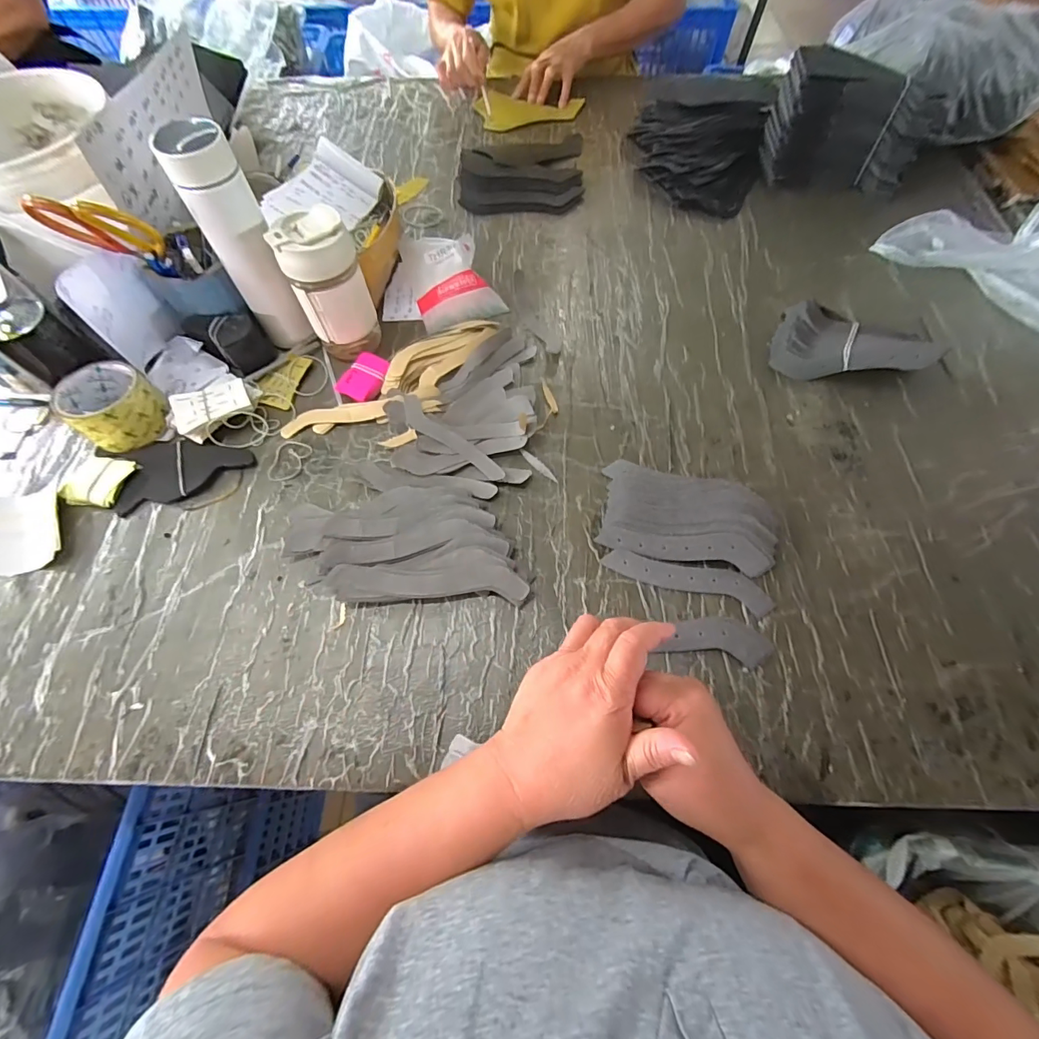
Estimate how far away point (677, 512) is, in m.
0.465
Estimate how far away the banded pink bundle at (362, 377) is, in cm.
57.8
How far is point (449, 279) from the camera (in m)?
0.625
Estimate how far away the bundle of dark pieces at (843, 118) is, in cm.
71.8
